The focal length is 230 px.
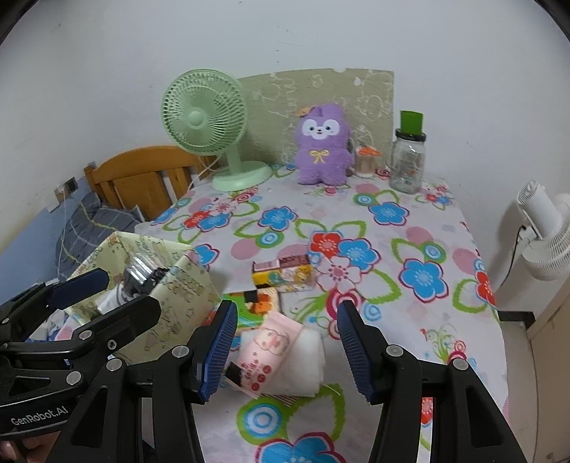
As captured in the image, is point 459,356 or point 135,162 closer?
point 459,356

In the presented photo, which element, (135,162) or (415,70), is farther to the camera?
(135,162)

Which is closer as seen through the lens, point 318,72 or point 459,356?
point 459,356

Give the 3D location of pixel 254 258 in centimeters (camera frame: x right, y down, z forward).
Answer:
(-4.9, 4.3, 37.2)

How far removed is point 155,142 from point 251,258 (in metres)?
0.741

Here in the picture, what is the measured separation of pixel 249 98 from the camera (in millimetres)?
605

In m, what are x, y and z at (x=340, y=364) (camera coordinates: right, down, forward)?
(0.060, 0.142, 0.217)

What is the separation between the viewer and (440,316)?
237 mm

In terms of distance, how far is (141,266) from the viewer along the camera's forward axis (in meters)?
0.274

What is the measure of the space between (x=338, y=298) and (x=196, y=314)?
0.596ft

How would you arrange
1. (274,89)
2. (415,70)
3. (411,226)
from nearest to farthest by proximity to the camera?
(411,226) < (415,70) < (274,89)

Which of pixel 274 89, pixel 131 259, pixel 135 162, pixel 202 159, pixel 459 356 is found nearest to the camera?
pixel 459 356

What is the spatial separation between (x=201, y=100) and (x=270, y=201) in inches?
10.89

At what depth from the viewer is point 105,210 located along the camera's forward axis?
93.3 cm

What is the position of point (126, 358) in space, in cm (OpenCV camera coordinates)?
(-15.1, 11.7, 15.8)

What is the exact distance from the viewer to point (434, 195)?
0.472 meters

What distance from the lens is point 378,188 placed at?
51.2 cm

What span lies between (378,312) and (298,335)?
111 millimetres

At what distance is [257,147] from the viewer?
699 mm

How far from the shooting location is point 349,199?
1.599 feet

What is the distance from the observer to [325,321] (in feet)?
0.865

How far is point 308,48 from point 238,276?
22.84 inches

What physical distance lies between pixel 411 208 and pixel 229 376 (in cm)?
44.2
